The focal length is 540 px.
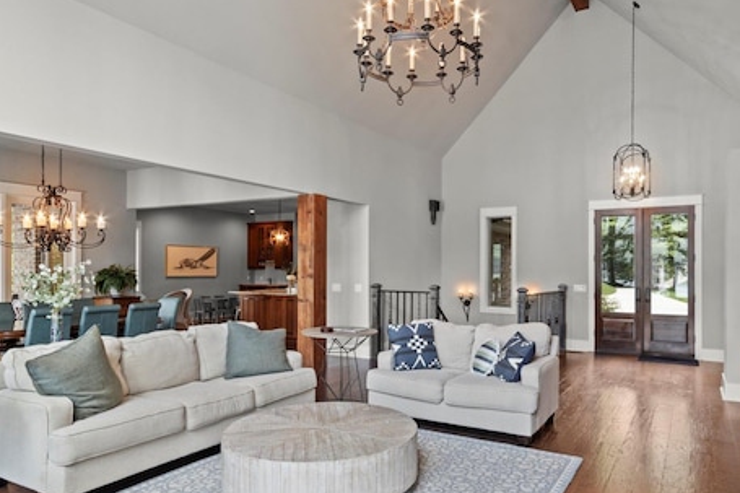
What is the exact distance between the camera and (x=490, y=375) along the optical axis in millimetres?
4594

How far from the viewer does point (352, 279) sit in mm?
8617

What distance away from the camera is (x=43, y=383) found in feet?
11.7

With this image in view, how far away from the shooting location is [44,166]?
31.2 ft

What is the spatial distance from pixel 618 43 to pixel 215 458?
8.55m

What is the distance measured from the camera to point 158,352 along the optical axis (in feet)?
14.6

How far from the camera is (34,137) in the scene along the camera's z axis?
4564 millimetres

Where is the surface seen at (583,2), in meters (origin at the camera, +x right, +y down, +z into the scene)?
(3.49, -3.97, 8.69)

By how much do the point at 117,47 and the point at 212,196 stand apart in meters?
4.86

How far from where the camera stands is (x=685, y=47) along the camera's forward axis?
24.0ft

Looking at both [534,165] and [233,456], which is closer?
[233,456]

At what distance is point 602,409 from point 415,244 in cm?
494

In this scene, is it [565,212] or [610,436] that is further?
[565,212]

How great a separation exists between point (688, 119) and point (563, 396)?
5148 millimetres

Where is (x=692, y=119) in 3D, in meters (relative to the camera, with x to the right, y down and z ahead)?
(5.04, -1.98, 8.08)

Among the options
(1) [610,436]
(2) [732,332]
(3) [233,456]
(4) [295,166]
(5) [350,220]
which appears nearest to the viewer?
(3) [233,456]

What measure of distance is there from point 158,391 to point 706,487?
4.02 m

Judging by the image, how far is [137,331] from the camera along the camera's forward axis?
21.7ft

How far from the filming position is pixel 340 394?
6126mm

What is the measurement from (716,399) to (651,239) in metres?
3.41

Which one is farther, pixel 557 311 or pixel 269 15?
pixel 557 311

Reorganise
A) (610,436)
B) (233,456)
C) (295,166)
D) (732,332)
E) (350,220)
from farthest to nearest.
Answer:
(350,220) → (295,166) → (732,332) → (610,436) → (233,456)

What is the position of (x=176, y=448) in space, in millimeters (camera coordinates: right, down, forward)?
(-1366, 1440, 3881)
